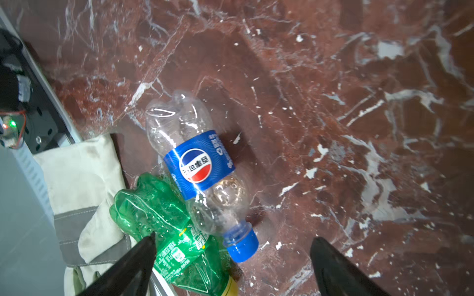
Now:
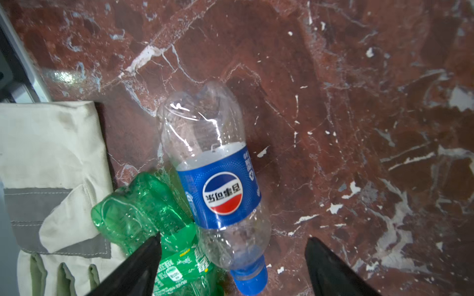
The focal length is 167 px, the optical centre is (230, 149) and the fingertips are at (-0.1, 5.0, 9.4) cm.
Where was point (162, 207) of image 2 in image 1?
[167, 204]
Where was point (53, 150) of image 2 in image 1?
[85, 177]
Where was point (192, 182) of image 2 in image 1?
[172, 162]
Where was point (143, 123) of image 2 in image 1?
[145, 140]
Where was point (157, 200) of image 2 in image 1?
[162, 199]
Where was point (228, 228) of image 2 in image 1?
[204, 192]
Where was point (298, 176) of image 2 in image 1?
[271, 151]
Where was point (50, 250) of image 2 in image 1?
[87, 260]
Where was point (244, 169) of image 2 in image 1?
[210, 146]
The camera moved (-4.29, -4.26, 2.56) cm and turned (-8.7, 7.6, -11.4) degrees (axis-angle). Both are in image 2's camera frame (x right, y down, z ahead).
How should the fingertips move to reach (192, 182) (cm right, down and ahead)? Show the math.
In image 1: (172, 162)
Lens distortion: small
Corrected for the turn = (172, 162) rotated by (8.7, -7.6, 11.4) degrees = (147, 122)
Parallax in y = 122 - 182 = -60 px
Pixels from centre = 122 - 149 = -27 px
Depth = (focal length · move down - pixels from centre · move ahead) / parallax = (167 · (-4.26) - (-27) · 2.56) / (-60) = (-711.42 - (-69.12)) / (-60) = -642.3 / (-60) = 10.7 cm
Right of the camera = (x - centre x) · depth / focal length = (192 - 230) · 10.7 / 167 = -2.4 cm
Down from the camera = (y - centre y) · depth / focal length = (182 - 149) · 10.7 / 167 = 2.1 cm
Offset = (right, down, depth) - fingertips = (-2.4, 2.1, 10.7) - (-0.1, 5.0, 9.4) = (-2.3, -2.9, 1.3) cm
Would the fingertips close on that exact spot? no
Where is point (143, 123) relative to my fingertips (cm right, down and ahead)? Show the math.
In image 1: (145, 140)
Lens distortion: small
Corrected for the turn = (145, 140) rotated by (8.7, -7.6, 11.4) degrees = (119, 91)
Parallax in y = 91 - 123 = -32 px
Pixels from centre = 91 - 149 = -58 px
Depth = (focal length · move down - pixels from centre · move ahead) / parallax = (167 · (-4.26) - (-58) · 2.56) / (-32) = (-711.42 - (-148.48)) / (-32) = -562.94 / (-32) = 17.6 cm
Right of the camera ≈ -9.2 cm
Down from the camera ≈ -2.5 cm
Offset = (right, down, depth) - fingertips = (-9.2, -2.5, 17.6) - (-0.1, 5.0, 9.4) = (-9.1, -7.5, 8.2) cm
Would the fingertips close on that exact spot? no
